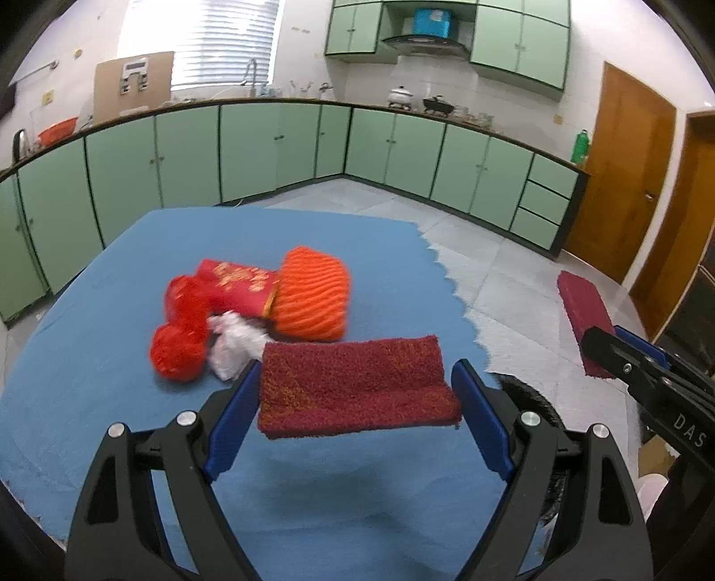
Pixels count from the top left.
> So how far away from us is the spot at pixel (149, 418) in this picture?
Maybe 152 mm.
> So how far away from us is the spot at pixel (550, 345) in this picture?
Maybe 1042 mm.
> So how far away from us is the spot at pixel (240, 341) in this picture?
Maybe 188 mm.
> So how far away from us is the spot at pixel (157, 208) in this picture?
Maybe 1254 mm.
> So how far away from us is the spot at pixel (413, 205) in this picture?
Maybe 2200 mm.
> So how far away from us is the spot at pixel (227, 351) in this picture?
Maybe 188 mm.
